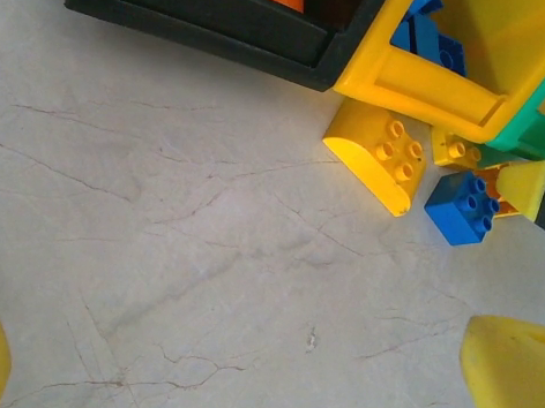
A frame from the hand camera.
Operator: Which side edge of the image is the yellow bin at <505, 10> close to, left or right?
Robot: right
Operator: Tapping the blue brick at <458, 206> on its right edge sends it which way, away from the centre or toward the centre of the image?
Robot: toward the centre
